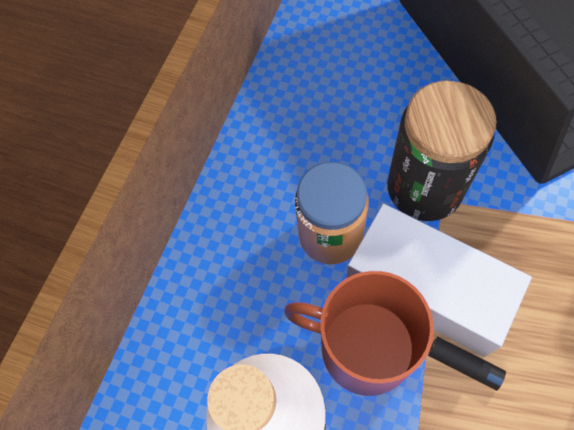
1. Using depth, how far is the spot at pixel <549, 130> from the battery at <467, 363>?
approximately 225mm
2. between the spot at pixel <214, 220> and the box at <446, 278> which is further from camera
the spot at pixel <214, 220>
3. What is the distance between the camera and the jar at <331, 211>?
approximately 497mm
